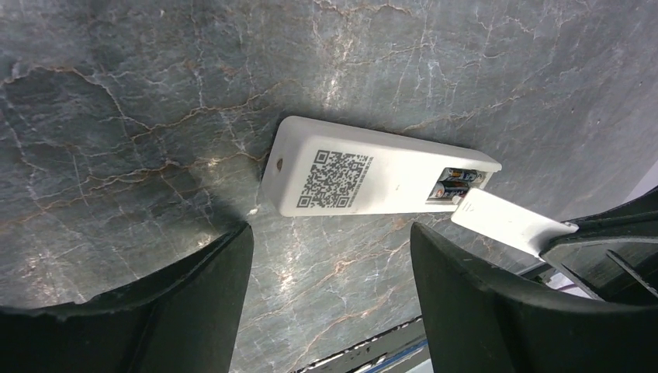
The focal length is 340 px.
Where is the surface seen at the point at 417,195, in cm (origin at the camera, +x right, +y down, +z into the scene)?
(4.2, 0.4, 17.1)

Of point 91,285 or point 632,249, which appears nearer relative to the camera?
point 91,285

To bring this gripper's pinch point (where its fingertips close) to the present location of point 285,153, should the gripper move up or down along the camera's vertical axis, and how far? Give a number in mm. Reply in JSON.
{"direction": "up", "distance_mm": 31}

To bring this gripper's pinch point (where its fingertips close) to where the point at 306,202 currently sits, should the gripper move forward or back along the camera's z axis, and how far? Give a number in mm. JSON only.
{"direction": "back", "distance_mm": 19}

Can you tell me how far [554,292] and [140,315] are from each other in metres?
0.08

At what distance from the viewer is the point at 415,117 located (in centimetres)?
17.0

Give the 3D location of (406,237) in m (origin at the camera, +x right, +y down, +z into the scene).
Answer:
(0.051, 0.035, 0.235)

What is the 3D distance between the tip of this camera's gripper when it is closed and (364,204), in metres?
0.02

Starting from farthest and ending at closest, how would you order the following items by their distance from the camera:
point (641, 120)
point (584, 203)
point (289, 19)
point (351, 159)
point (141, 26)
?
point (584, 203) > point (641, 120) > point (351, 159) > point (289, 19) > point (141, 26)

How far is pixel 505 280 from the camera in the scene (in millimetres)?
83

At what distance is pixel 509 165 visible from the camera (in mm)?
260

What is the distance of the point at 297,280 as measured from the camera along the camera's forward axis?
193 mm

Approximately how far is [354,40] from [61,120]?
98mm

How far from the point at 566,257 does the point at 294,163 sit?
15.7cm

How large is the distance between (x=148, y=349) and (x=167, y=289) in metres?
0.01

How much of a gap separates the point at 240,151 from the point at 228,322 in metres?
0.06

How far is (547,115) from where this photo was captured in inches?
9.78

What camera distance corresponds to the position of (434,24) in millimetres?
143

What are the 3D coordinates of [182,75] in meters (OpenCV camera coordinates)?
(-0.046, -0.034, 0.102)

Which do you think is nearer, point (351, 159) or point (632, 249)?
point (351, 159)

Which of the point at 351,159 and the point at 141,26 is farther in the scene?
the point at 351,159

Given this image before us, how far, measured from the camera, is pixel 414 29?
5.50 inches

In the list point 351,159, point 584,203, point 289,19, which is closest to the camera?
point 289,19

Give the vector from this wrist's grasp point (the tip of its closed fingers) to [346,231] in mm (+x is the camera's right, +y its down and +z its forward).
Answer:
(9, 6, 43)

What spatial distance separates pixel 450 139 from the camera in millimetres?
198

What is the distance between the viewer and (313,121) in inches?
5.08

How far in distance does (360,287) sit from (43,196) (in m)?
0.19
